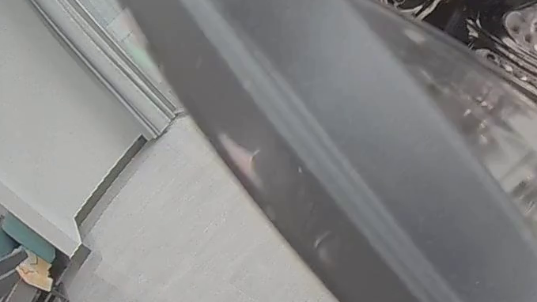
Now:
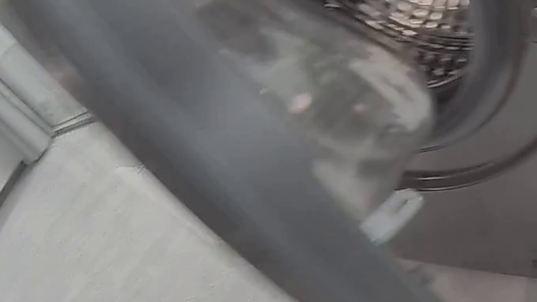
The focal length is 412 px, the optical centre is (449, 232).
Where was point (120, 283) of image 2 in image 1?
[230, 274]
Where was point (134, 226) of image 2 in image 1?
[248, 220]
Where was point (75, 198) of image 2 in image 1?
[193, 182]
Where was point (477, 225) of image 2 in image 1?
out of view
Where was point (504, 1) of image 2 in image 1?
out of view
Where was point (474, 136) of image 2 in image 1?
out of view
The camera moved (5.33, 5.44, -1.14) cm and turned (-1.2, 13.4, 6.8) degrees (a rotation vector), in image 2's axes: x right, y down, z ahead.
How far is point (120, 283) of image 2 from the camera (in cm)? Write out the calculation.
In image 1: (230, 274)
Lens distortion: too large to triangulate
Depth ≈ 103.4 cm
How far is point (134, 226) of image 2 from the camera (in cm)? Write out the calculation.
In image 1: (248, 220)
Lens distortion: too large to triangulate
Depth ≈ 117.4 cm
